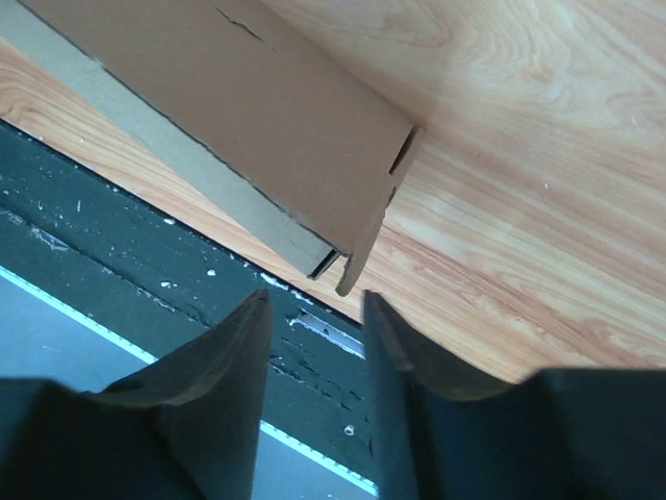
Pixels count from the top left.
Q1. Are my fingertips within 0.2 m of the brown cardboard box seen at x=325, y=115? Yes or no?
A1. yes

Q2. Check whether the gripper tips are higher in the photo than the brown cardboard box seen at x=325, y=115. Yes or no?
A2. no

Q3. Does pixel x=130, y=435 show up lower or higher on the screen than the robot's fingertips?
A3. lower

